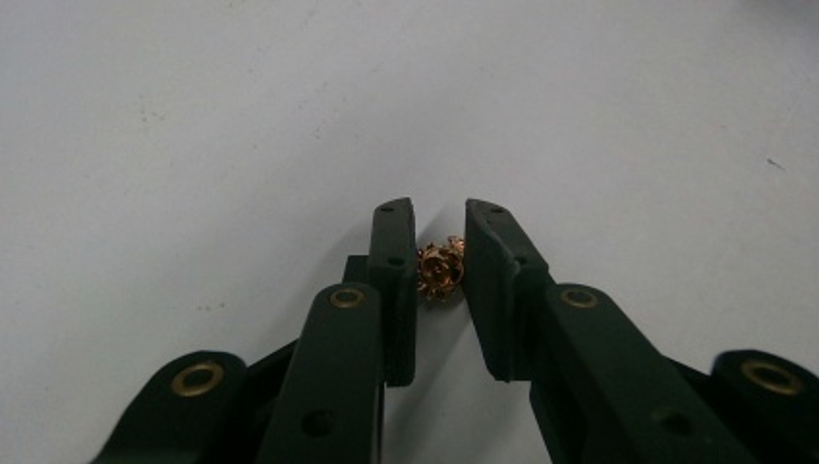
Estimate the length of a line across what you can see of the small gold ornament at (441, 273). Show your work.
True span ≈ 1.2 cm
Opposite edges: (441, 246), (441, 300)
Span in the image = 300 - 246 = 54 px
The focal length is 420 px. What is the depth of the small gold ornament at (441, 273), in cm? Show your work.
Depth = focal length · true span / span in the image = 420 · 1.2 / 54 = 9.3 cm
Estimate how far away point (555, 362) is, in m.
0.07
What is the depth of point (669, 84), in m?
0.14
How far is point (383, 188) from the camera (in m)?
0.12
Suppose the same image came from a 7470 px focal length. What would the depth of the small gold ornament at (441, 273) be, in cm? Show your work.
Depth = focal length · true span / span in the image = 7470 · 1.2 / 54 = 166.0 cm
